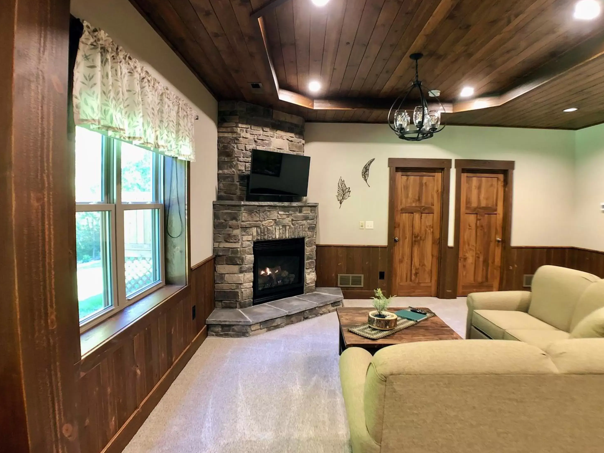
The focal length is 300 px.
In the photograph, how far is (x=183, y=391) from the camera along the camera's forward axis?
224cm

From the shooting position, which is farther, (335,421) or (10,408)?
(335,421)

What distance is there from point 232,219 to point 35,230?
2.34 metres

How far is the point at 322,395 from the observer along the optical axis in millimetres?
2201

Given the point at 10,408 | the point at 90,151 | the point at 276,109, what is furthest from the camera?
the point at 276,109

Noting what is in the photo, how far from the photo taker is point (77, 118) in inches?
49.5

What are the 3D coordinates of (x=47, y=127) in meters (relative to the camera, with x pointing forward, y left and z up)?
(1.09, 0.93, 0.36)

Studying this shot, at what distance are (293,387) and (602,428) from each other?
5.66ft

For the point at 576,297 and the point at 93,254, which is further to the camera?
the point at 576,297

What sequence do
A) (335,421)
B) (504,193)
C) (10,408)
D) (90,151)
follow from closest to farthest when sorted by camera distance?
1. (10,408)
2. (90,151)
3. (335,421)
4. (504,193)

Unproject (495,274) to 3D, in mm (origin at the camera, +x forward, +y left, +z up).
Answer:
(4708, -2976, -745)

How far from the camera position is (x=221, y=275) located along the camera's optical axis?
345 cm

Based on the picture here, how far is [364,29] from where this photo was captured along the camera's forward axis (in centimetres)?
218

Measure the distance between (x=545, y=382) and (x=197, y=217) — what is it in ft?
8.86

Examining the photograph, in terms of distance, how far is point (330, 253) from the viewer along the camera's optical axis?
4.53 m

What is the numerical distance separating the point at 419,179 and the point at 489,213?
120cm

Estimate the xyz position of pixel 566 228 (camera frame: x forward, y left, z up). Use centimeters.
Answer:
(468, -404, -3)

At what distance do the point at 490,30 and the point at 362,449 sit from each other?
8.92 ft

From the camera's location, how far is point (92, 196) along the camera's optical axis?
1668 millimetres

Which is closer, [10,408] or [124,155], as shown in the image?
[10,408]

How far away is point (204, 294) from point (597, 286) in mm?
3259

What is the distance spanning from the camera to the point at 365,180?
448 centimetres

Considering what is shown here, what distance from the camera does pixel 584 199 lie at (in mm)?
4482
